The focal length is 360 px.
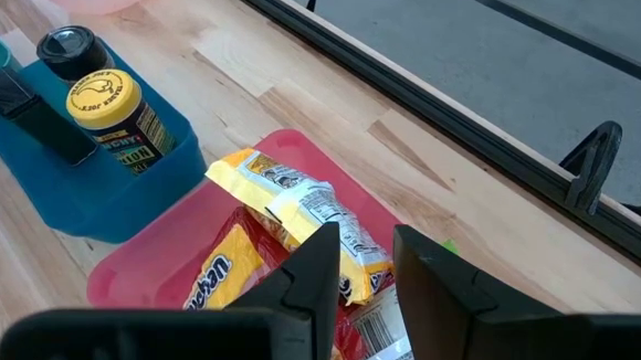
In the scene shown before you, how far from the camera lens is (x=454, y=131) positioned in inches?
13.62

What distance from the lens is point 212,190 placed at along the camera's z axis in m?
0.28

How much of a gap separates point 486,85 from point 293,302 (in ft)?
5.37

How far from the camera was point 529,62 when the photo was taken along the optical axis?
1.53 meters

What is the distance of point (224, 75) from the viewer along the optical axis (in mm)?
416

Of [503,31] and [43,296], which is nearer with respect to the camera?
[43,296]

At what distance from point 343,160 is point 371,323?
187 mm

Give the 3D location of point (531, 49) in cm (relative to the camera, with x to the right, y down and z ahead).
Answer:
(94.9, -59.0, 156.7)

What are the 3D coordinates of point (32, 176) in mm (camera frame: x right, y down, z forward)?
(-243, -3, 312)

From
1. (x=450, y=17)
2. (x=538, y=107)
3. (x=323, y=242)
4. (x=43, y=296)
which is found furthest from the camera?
(x=450, y=17)

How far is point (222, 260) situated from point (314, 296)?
0.17 m

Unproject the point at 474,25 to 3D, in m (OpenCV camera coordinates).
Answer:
(0.731, -0.730, 1.661)

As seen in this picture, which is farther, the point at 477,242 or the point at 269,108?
the point at 269,108

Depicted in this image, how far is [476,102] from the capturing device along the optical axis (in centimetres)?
143.6

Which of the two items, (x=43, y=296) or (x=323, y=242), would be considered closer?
(x=323, y=242)

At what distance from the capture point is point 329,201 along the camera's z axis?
0.20m

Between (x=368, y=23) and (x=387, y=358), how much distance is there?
175.8 cm

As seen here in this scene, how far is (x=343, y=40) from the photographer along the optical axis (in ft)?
1.34

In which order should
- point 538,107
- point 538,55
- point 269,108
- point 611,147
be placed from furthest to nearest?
point 538,55 → point 538,107 → point 269,108 → point 611,147

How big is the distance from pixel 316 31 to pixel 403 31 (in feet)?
4.66

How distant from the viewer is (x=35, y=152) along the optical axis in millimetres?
360

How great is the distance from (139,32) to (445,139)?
396 millimetres

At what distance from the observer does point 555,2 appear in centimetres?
171.1
